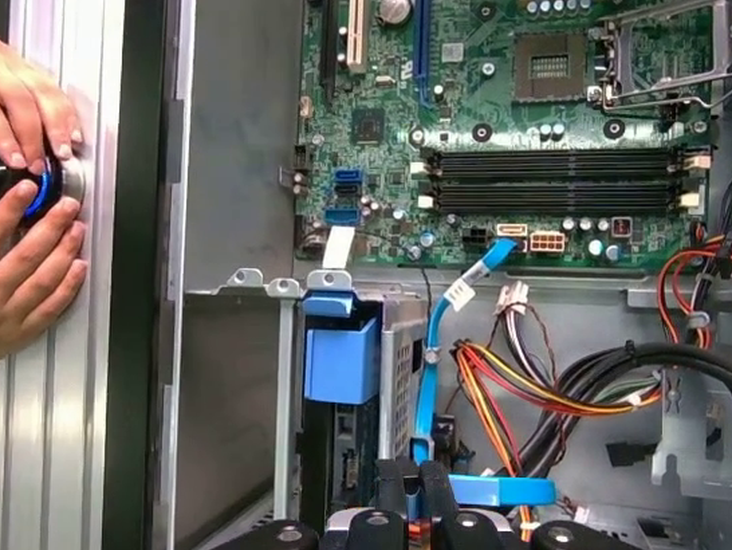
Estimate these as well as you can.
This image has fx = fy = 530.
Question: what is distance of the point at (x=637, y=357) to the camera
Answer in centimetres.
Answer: 25.7 centimetres

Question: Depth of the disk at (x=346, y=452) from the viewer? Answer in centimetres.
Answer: 19.7 centimetres

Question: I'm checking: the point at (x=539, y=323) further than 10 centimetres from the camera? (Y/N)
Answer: Y

